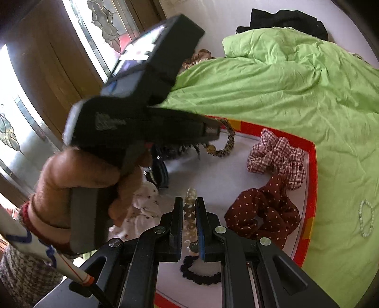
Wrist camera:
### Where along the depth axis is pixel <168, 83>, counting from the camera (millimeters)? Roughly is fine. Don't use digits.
Seventy-seven millimetres

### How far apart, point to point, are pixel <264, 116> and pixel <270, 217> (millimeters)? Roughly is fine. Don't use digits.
Two hundred twelve millimetres

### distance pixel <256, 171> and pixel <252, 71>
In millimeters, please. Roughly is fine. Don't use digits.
Three hundred twenty-seven millimetres

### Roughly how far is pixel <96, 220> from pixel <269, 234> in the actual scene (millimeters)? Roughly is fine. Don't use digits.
One hundred fifty-two millimetres

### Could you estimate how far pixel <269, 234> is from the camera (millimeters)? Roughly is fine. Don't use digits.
One hundred eight millimetres

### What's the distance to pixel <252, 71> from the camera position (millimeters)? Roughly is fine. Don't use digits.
Three hundred eighteen millimetres

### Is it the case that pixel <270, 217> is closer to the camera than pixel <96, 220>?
No

